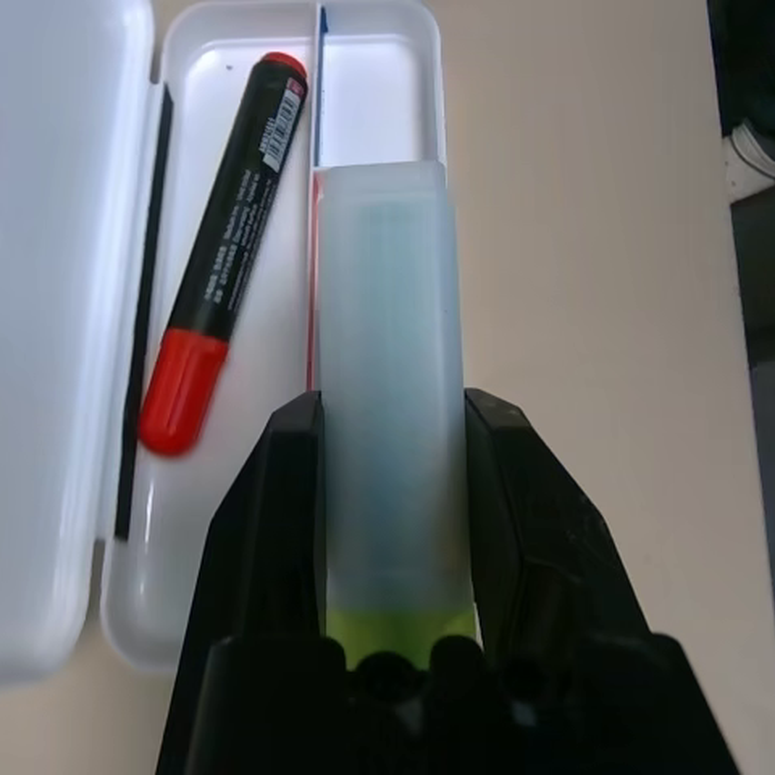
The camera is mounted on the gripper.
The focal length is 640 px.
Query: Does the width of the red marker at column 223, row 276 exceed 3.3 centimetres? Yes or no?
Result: no
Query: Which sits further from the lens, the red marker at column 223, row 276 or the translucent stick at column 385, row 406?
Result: the red marker
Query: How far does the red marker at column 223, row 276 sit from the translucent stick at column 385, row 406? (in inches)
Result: 3.1 inches
